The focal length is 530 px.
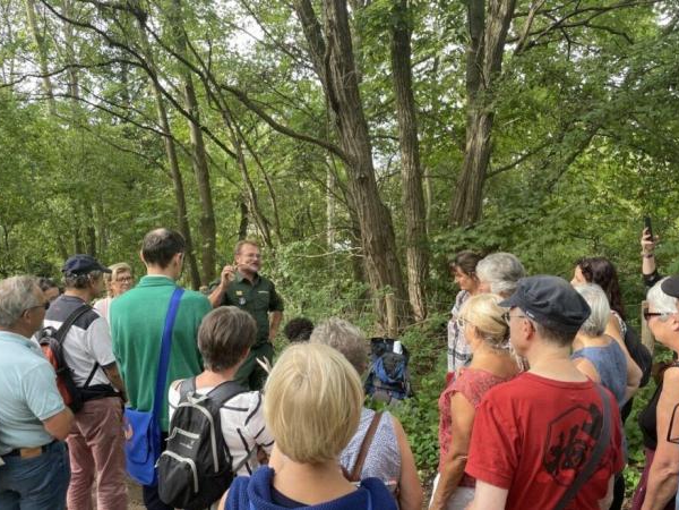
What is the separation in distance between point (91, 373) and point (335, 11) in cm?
504

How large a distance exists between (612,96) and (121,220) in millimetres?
13323

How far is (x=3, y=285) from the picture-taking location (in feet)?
8.67

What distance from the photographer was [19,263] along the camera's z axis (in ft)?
45.0

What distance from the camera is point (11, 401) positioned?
250cm

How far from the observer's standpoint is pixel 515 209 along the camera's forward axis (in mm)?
6698

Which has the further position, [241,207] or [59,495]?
[241,207]

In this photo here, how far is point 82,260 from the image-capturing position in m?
3.50

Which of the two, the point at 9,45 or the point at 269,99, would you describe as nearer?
the point at 9,45

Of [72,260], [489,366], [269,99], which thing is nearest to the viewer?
[489,366]

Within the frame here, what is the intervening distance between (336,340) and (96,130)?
14702mm

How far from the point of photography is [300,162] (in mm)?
10673

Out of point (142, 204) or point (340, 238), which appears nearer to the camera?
point (340, 238)

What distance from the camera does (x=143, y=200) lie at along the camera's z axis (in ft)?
51.1

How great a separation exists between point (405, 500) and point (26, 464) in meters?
1.90

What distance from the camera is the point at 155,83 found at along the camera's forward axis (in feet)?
23.9

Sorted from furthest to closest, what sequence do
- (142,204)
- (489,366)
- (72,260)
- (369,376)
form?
(142,204) → (369,376) → (72,260) → (489,366)

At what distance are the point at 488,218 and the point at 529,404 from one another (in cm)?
578

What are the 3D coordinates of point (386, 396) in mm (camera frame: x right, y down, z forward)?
(435, 1301, 4847)

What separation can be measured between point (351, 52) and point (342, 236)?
5.31m

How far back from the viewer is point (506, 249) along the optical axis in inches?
261

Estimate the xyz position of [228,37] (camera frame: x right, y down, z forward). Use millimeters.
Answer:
(-2207, -4295, 10439)

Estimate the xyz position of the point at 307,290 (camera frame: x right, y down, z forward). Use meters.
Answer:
(-0.45, 0.50, 7.32)
